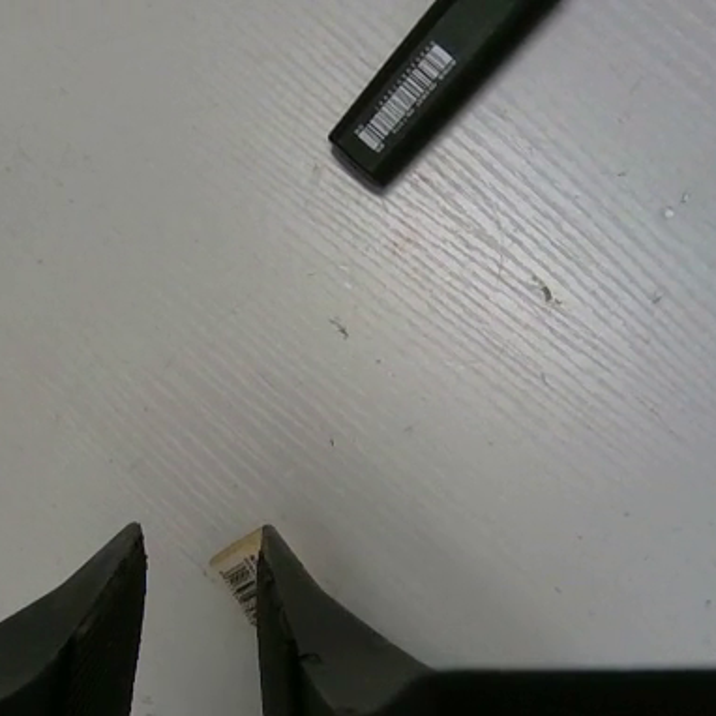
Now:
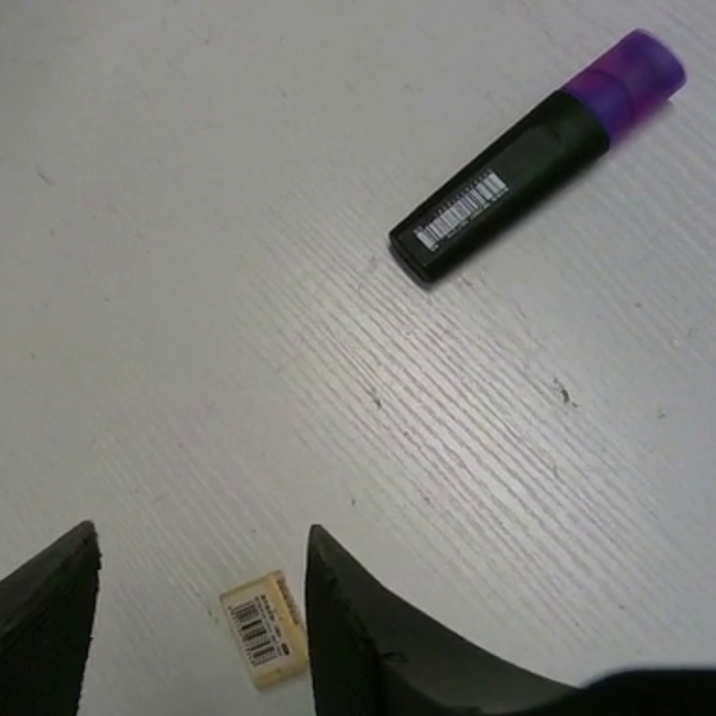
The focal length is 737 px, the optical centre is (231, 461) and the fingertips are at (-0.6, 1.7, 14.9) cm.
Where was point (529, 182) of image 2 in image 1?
[479, 50]
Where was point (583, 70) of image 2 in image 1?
out of view
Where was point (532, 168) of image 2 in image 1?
[481, 31]
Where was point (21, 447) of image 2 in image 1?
out of view
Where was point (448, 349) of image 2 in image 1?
[413, 260]
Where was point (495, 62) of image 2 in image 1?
out of view
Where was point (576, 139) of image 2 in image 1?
out of view
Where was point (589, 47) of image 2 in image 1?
out of view
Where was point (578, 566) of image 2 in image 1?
[576, 478]
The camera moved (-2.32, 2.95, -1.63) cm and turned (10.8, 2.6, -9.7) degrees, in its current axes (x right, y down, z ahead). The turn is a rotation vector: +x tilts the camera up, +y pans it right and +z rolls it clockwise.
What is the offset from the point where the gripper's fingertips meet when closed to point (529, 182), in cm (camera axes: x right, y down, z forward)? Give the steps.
In image 1: (479, 50)
Lens distortion: small
Corrected for the turn = (479, 50) rotated by (-10.8, -2.6, 9.7) degrees = (474, 260)
Parallax in y = 260 - 182 = 78 px
Pixels from centre = 260 - 461 = -201 px
Depth = (focal length * move down - pixels from centre * move ahead) / parallax = (737 * 2.95 - (-201) * (-1.63)) / 78 = (2174.15 - 327.63) / 78 = 1846.52 / 78 = 23.7 cm
Right of the camera ≈ 9.7 cm
Down from the camera ≈ -9.0 cm
From the fingertips = (right, down, depth) - fingertips = (9.7, -9.0, 23.7) - (-0.6, 1.7, 14.9) = (10.3, -10.7, 8.8) cm
Would the fingertips close on that exact spot? no
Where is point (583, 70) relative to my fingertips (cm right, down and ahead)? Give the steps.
In image 1: out of view, so can't triangulate
Depth ≈ 24.7 cm
Right of the camera ≈ 12.0 cm
Down from the camera ≈ -13.3 cm
From the fingertips = (right, down, depth) - fingertips = (12.0, -13.3, 24.7) - (-0.6, 1.7, 14.9) = (12.6, -15.0, 9.8) cm
Would the fingertips close on that exact spot? no
